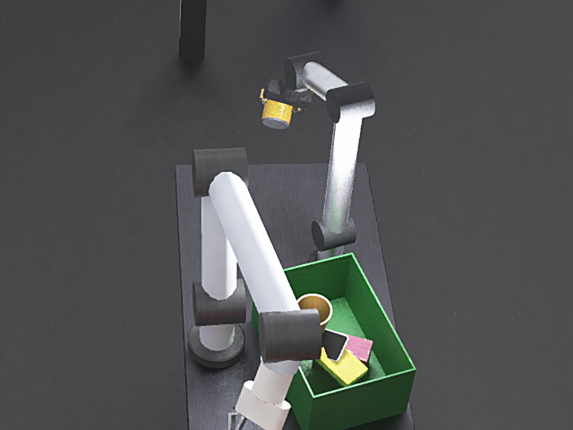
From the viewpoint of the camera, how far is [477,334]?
4417mm

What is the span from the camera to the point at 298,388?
326.2 centimetres

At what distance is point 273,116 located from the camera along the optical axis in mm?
3661

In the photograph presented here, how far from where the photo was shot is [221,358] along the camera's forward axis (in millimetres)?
3394

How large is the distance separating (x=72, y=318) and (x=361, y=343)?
4.159 ft

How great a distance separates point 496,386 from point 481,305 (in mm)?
323

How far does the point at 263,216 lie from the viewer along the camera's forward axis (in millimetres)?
3777

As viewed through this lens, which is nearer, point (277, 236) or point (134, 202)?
point (277, 236)

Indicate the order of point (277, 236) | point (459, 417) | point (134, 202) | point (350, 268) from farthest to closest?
point (134, 202)
point (459, 417)
point (277, 236)
point (350, 268)

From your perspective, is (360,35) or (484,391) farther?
(360,35)

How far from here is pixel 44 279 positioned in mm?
4438

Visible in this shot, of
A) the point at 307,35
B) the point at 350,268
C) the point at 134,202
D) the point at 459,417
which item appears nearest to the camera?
the point at 350,268

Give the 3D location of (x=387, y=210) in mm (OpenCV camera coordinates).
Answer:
(344, -17, 4761)

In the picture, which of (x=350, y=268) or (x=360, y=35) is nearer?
(x=350, y=268)

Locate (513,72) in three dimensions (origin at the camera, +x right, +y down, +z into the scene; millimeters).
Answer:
(864, -543, 5309)

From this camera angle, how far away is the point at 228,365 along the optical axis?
3.416 metres

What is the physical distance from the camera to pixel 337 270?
3506 millimetres

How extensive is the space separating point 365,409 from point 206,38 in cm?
236.4

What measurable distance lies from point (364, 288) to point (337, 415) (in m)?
0.345

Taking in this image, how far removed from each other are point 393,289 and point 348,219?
102.7cm

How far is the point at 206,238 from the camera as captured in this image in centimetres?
322.0

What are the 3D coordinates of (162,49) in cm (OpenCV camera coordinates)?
(-46.6, -62.1, 524.4)

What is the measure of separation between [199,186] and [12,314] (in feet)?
4.678
